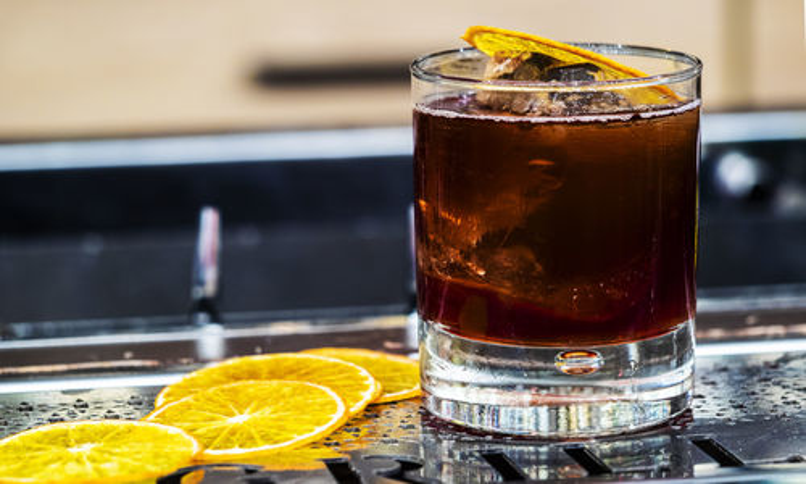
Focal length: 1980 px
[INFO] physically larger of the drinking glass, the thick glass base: The drinking glass.
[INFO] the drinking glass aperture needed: 7.5 centimetres.
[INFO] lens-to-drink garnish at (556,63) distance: 53.1 centimetres.
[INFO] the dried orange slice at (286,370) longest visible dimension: 6.4 centimetres.
